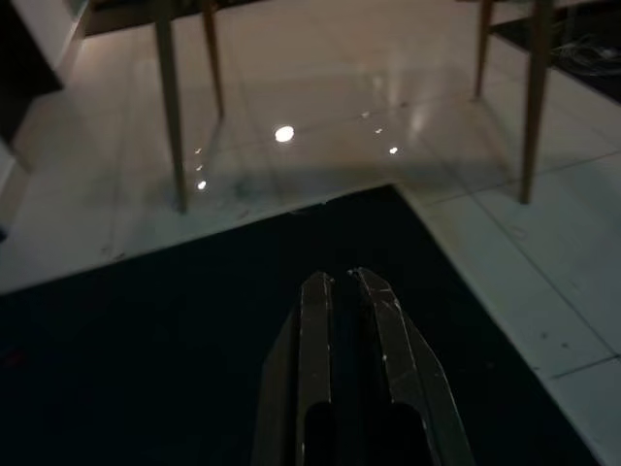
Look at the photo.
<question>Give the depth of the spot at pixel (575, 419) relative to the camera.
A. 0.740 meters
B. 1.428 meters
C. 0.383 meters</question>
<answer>A</answer>
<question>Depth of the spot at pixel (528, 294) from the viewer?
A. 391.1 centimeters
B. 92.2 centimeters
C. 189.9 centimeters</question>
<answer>B</answer>
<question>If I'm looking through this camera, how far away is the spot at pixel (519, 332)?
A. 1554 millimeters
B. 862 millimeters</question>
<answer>B</answer>
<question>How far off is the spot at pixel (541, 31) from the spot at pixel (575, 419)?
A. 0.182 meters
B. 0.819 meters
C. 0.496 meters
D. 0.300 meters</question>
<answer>B</answer>
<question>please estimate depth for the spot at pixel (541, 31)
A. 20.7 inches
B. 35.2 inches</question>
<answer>B</answer>
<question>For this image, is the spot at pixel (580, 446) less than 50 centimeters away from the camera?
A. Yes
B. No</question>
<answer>B</answer>
